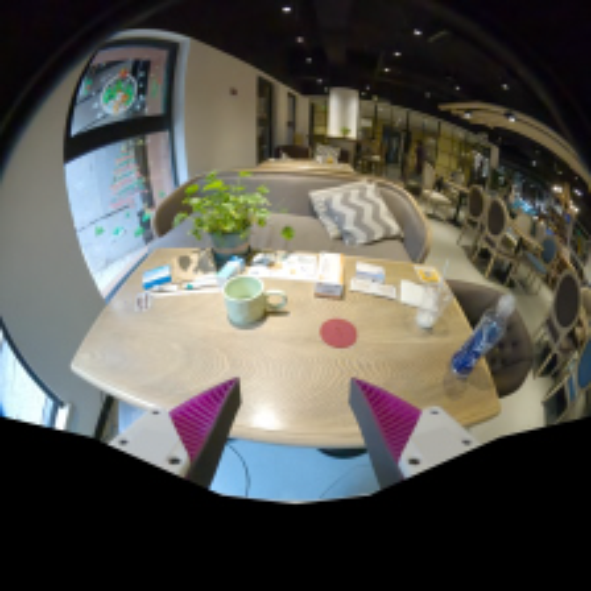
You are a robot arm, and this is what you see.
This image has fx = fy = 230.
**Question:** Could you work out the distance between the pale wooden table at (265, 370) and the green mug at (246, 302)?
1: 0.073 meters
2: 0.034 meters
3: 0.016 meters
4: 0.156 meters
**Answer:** 4

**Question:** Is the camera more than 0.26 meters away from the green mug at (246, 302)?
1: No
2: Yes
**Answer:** 2

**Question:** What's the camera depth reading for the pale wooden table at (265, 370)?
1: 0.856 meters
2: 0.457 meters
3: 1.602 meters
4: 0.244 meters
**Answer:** 2

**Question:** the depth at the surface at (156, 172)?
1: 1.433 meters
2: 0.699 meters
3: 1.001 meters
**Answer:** 1

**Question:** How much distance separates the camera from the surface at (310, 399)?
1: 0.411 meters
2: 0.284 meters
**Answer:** 1

